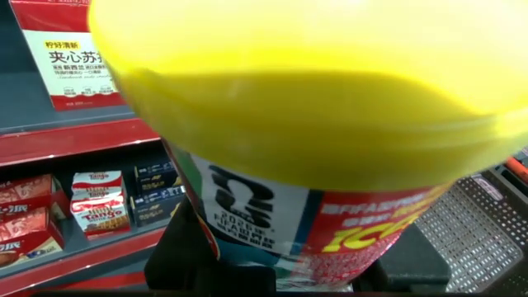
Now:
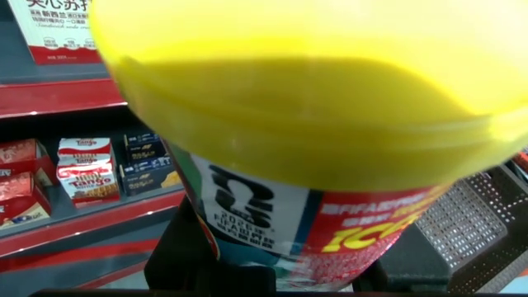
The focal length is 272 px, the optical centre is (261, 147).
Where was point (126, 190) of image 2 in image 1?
[137, 221]
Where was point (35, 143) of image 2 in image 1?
[50, 178]
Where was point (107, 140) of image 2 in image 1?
[119, 173]
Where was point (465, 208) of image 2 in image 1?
[477, 231]
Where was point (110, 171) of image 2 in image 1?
[121, 203]
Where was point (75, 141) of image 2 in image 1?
[88, 175]
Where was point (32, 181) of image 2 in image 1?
[47, 215]
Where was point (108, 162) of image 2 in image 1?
[119, 194]
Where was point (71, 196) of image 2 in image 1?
[83, 229]
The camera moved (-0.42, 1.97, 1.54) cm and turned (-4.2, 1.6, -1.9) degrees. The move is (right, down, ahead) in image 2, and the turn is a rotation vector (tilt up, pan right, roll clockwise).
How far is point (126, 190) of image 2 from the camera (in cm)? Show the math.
In image 1: (137, 221)
Lens distortion: small
Corrected for the turn = (137, 221) rotated by (4.2, -1.6, 1.9) degrees = (128, 197)
Disparity in y = 197 - 190 = 7 px, too small to triangulate
Depth: about 66.5 cm
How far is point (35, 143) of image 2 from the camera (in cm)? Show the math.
In image 1: (50, 178)
Lens distortion: small
Corrected for the turn = (50, 178) rotated by (4.2, -1.6, 1.9) degrees = (38, 151)
Disparity in y = 151 - 143 = 8 px, too small to triangulate
Depth: about 59.5 cm
